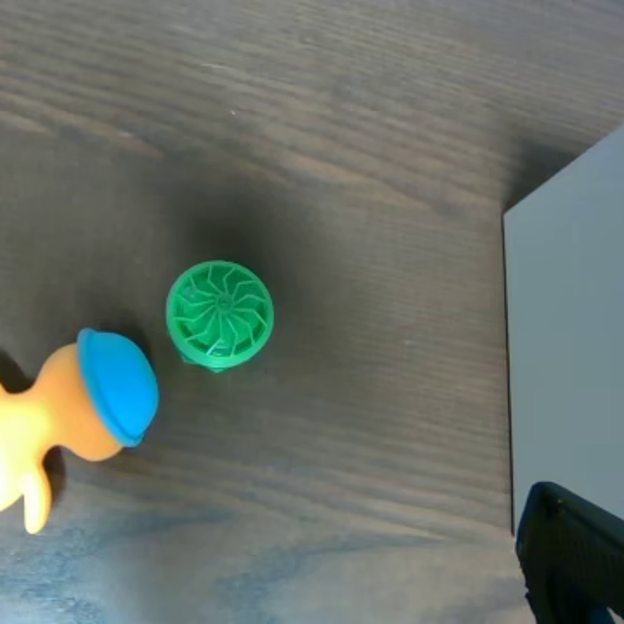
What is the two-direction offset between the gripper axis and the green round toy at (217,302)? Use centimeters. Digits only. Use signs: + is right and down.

(-1.1, 4.0)

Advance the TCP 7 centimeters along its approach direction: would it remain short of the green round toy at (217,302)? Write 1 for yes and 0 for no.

1

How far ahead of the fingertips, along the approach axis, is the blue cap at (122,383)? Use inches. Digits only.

5.0

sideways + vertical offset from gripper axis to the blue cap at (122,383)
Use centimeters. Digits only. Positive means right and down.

(-4.9, 5.7)

